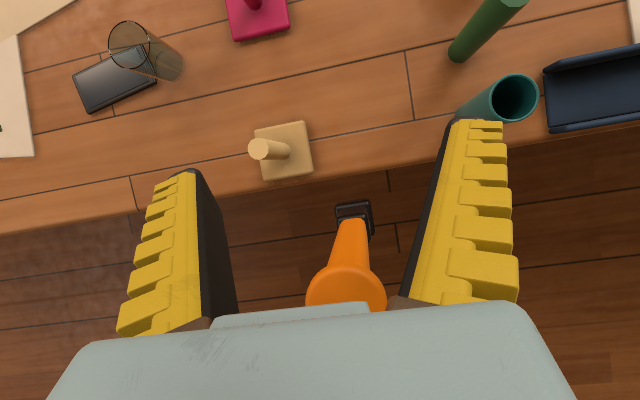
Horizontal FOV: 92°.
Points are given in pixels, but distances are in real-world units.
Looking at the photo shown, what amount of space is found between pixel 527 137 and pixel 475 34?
196 mm

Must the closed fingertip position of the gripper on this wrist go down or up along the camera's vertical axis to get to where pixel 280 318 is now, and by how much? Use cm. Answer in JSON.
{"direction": "down", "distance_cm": 3.5}

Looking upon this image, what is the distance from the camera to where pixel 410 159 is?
510mm

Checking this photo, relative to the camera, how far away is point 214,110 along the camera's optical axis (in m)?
0.542

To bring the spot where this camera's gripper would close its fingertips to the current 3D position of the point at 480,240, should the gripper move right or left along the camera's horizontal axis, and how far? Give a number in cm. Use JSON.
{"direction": "right", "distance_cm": 3.5}

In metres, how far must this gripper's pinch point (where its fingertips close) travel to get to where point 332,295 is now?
0.103

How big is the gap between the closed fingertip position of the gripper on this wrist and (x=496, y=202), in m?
0.076

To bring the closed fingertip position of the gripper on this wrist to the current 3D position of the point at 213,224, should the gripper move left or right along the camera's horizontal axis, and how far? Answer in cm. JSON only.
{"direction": "left", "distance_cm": 4.2}

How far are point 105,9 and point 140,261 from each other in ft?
2.151

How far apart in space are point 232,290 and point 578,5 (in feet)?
2.022

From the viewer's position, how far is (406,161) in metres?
0.512

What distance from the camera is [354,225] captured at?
0.377 m

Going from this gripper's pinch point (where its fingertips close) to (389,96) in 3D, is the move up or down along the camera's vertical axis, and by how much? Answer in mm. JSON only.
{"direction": "up", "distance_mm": 154}

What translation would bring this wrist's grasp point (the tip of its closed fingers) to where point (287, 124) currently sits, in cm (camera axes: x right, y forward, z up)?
(-5.5, 37.8, 11.3)

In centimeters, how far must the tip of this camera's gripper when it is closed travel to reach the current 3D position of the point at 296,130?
39.2

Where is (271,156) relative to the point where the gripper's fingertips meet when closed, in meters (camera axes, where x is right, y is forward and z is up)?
(-0.066, 0.283, 0.047)

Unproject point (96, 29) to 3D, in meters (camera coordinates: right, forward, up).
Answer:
(-0.395, 0.552, 0.301)

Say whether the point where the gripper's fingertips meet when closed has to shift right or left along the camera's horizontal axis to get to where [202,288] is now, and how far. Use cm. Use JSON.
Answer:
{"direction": "left", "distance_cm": 3.1}

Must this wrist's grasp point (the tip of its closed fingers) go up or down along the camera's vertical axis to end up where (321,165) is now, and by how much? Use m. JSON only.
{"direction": "up", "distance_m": 0.046}

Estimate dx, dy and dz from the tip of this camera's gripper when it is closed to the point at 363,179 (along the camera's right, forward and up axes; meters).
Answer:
(0.180, 1.156, 0.073)
